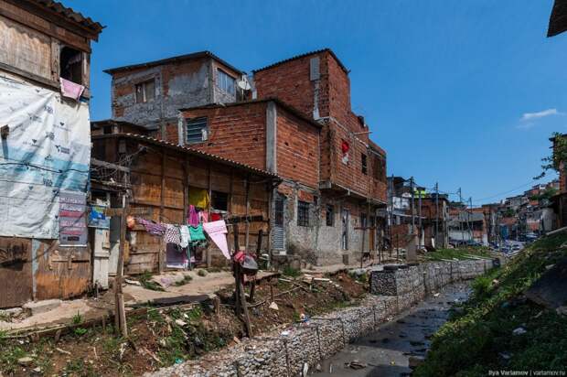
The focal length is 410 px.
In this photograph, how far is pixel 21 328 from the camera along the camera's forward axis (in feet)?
21.2

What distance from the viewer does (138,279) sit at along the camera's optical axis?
10.4 metres

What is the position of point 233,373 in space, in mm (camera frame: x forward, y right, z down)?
(7473, -917, 3409)

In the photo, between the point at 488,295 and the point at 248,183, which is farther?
the point at 248,183

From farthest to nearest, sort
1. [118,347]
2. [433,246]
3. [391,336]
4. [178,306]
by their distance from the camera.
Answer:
1. [433,246]
2. [391,336]
3. [178,306]
4. [118,347]

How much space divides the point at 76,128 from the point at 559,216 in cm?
2974

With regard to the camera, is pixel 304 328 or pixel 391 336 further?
pixel 391 336

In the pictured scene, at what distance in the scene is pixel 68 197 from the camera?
28.0 feet

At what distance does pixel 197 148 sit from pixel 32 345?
502 inches

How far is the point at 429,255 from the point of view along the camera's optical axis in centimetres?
2888

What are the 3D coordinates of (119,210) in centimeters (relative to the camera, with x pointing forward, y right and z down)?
(784, -317, 43)

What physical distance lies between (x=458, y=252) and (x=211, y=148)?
2470 centimetres

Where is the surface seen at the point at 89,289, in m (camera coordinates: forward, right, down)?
(8.80, -4.21, 2.19)

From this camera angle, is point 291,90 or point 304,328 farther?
point 291,90

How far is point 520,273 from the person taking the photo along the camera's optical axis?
8.73 meters

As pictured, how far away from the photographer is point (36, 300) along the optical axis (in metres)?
7.69

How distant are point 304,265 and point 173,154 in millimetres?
8094

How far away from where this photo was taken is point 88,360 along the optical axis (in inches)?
246

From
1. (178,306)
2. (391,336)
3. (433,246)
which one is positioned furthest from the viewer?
(433,246)

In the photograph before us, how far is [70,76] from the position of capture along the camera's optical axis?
931 centimetres

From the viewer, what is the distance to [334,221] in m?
20.7

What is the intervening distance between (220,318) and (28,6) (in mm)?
7583

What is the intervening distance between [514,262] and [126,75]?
69.8 ft
